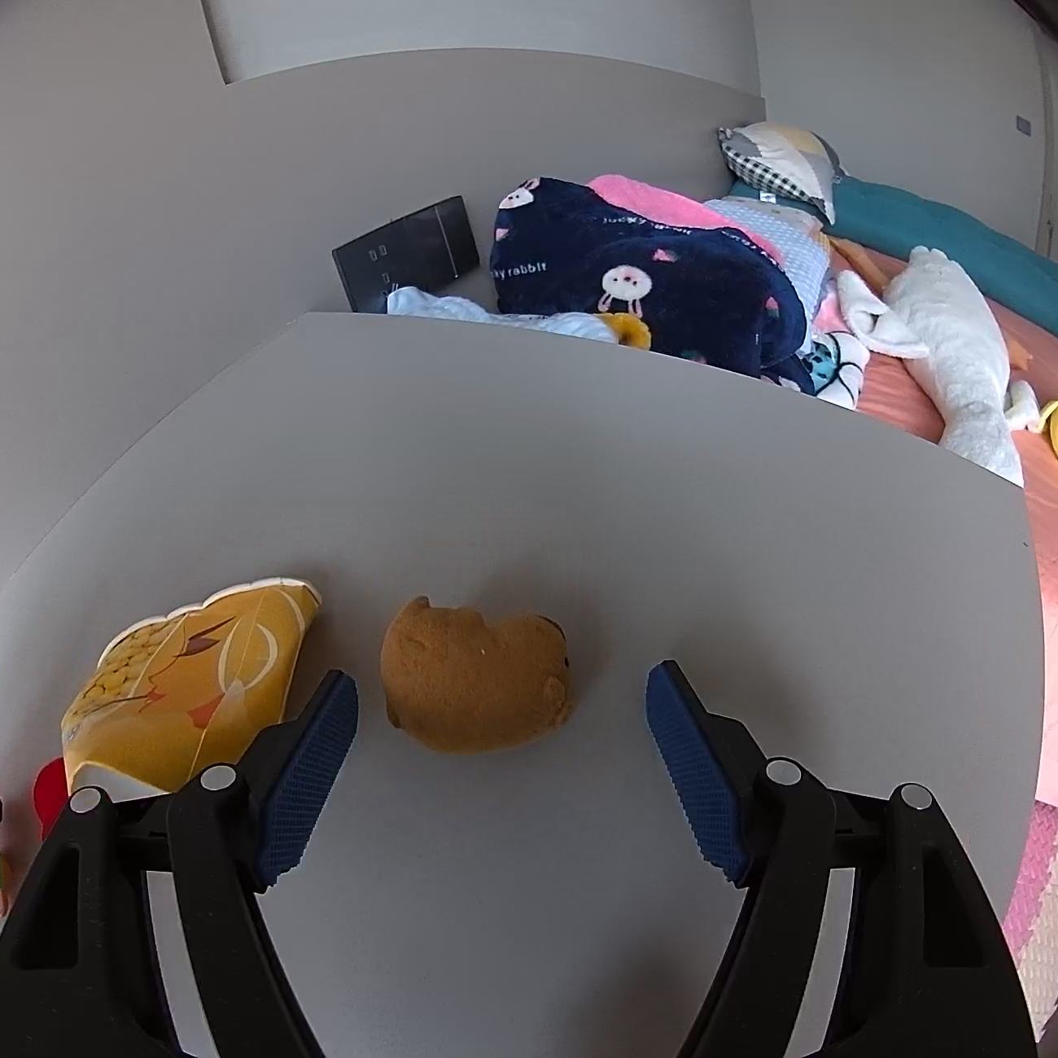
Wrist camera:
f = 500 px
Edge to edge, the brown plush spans 4.5 cm.
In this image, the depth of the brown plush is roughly 10.6 cm.
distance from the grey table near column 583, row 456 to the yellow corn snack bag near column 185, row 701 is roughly 15.4 cm
